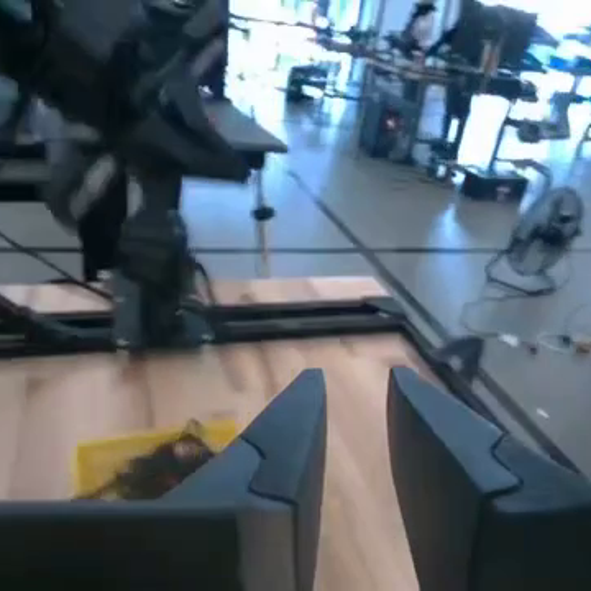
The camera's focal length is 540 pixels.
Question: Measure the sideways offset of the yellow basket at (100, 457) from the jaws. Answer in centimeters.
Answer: 20.1 left

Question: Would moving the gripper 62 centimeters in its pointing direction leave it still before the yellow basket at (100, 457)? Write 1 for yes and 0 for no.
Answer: 0

